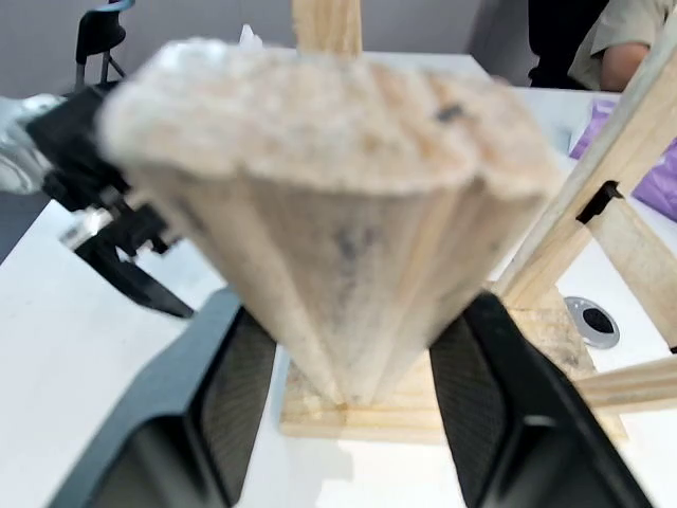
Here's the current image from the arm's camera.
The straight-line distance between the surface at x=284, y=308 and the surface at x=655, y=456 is 31 cm.
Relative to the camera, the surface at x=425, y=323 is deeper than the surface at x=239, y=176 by 3 cm.
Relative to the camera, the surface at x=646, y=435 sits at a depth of 23 cm.
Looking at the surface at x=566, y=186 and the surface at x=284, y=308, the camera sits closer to the surface at x=284, y=308.
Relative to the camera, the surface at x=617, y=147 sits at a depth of 17 cm.
